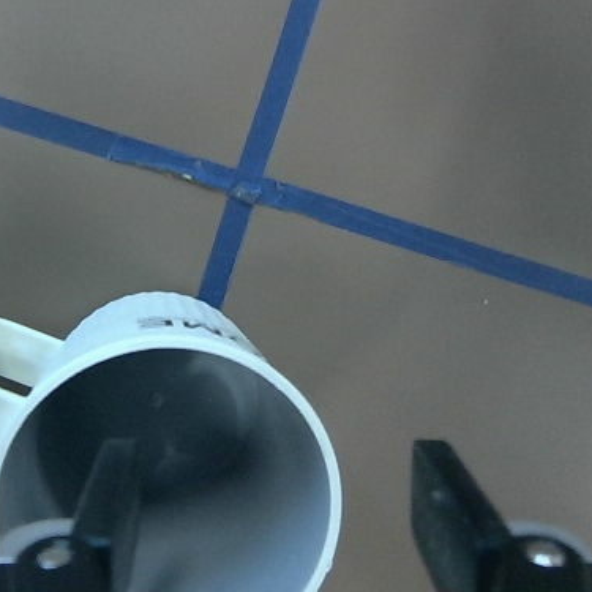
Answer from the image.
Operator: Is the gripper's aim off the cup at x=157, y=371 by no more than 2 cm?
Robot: No.
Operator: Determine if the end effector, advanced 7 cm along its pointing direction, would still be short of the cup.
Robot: Yes.
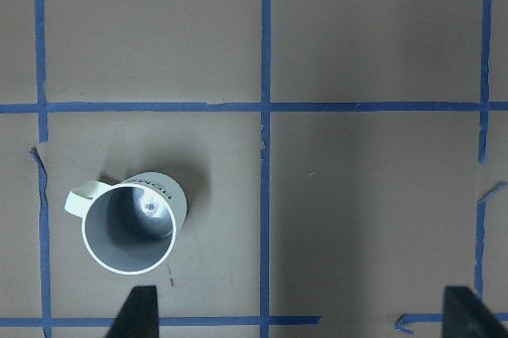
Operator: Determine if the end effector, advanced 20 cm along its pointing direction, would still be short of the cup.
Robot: Yes.
